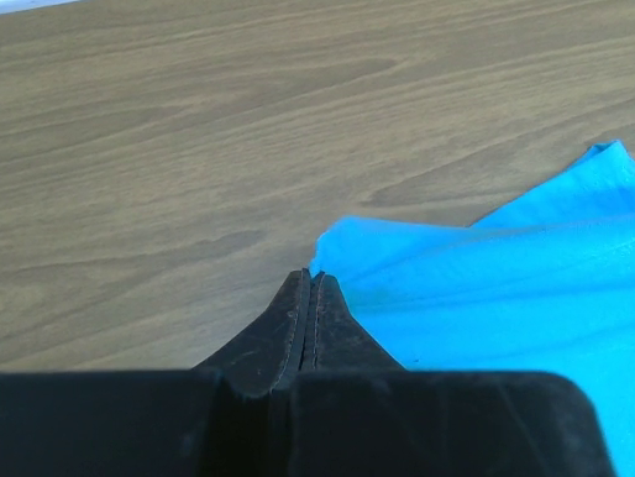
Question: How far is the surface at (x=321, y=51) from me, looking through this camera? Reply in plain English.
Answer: Approximately 25.6 centimetres.

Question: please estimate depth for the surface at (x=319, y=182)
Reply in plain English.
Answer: Its depth is about 24.1 centimetres.

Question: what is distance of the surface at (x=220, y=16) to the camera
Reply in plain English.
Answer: It's 26.1 centimetres away.

